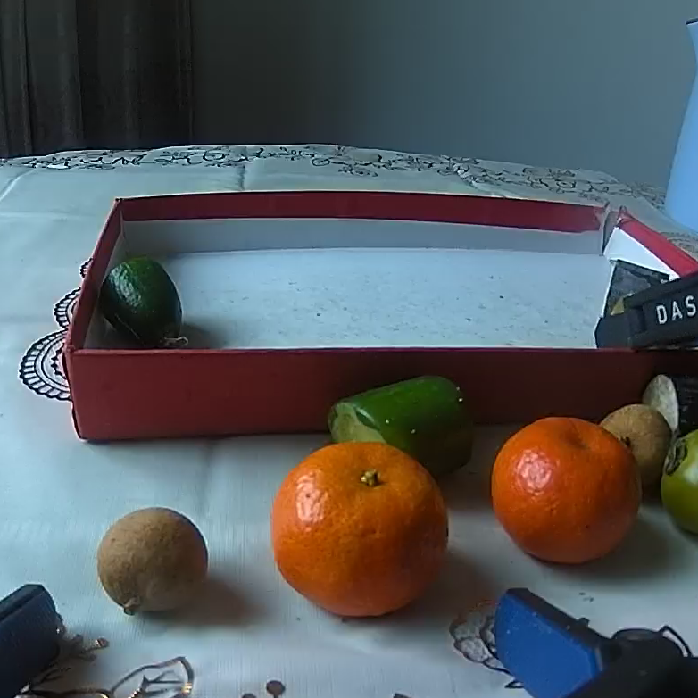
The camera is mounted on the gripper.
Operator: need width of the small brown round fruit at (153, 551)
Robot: 2.6 cm
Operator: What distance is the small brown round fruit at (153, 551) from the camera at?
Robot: 15.1 cm
